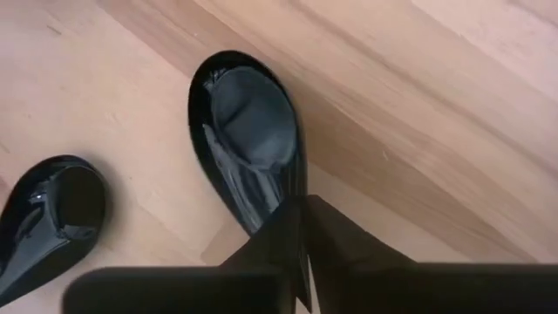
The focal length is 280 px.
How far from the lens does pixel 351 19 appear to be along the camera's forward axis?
112 millimetres

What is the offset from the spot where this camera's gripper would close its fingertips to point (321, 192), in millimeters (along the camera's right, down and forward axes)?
(8, -4, 12)

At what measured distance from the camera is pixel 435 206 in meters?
0.11

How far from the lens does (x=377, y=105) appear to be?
0.11 metres

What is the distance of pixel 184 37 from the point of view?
127 millimetres

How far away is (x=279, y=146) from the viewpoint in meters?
0.11

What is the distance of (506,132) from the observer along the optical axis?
104 mm

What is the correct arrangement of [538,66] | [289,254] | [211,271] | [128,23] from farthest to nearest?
1. [128,23]
2. [538,66]
3. [289,254]
4. [211,271]

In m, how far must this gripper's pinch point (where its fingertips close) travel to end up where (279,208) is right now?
0.02

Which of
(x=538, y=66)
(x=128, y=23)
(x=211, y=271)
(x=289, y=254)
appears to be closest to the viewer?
(x=211, y=271)

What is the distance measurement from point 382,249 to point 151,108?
0.12 metres

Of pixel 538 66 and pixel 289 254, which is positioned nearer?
pixel 289 254

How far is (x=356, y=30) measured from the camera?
11.2cm

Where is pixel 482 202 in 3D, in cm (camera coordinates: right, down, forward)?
(7.9, 1.7, 10.8)

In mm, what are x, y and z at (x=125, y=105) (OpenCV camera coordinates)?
(-74, -26, 137)

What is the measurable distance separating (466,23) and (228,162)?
10.5 centimetres

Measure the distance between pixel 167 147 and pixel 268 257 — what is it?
0.307ft

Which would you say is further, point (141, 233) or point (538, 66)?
point (141, 233)

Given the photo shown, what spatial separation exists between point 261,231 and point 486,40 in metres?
0.11

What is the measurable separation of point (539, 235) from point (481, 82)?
6.1cm

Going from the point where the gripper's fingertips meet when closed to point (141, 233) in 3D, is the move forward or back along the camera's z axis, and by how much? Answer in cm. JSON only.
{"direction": "forward", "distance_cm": 3.3}

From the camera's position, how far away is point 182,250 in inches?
5.40

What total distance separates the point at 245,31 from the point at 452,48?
82 millimetres

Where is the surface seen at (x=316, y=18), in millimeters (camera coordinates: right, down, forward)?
(16, -57, 115)

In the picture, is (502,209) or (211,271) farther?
(502,209)

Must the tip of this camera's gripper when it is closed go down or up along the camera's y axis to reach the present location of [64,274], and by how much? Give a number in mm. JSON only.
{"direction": "down", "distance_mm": 45}

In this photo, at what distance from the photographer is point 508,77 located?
0.10 m
